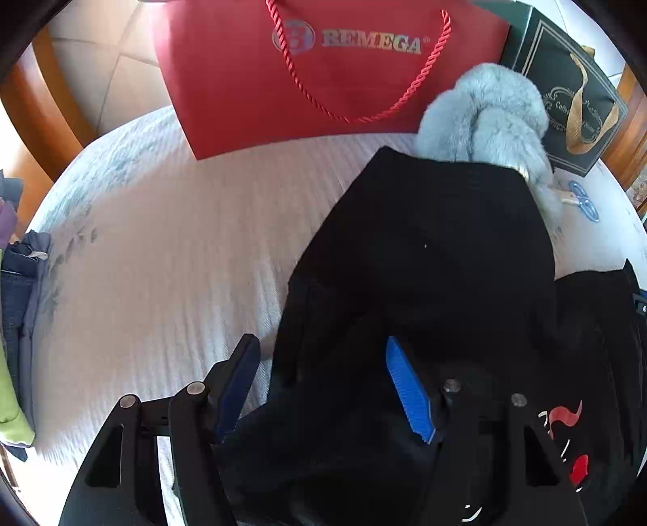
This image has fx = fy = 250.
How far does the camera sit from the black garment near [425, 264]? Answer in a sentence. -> I'd estimate 13.6 centimeters.
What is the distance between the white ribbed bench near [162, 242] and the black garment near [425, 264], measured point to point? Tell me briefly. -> Around 17.4 centimeters, point to point.
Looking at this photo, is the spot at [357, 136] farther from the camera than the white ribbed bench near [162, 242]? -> Yes
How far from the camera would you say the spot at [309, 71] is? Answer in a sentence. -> I'd say 12.5 centimeters.
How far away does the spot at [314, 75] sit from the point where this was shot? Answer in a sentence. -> The spot at [314, 75] sits about 12.9 centimeters away.
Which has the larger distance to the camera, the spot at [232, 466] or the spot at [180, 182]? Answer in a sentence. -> The spot at [180, 182] is the farther one.
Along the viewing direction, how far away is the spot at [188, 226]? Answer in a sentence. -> I'd say 15.4 centimeters.
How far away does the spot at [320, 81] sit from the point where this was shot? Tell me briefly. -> 13.4 centimeters from the camera.
